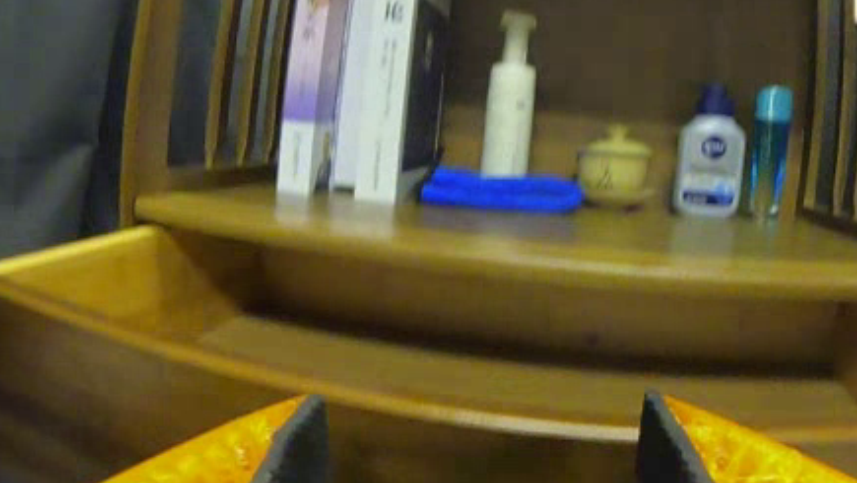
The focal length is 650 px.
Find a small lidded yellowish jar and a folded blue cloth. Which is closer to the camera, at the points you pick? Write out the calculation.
Small lidded yellowish jar: pixel (615, 166), depth ≈ 58.3 cm
Folded blue cloth: pixel (501, 192), depth ≈ 52.6 cm
Comparison: 52.6 < 58.3
Closer: folded blue cloth
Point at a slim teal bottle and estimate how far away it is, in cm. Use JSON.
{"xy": [773, 146], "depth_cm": 56.9}
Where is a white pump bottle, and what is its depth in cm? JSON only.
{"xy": [511, 97], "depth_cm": 58.4}
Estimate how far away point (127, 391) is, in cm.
16.2
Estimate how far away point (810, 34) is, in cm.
63.5
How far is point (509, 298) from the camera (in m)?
0.478
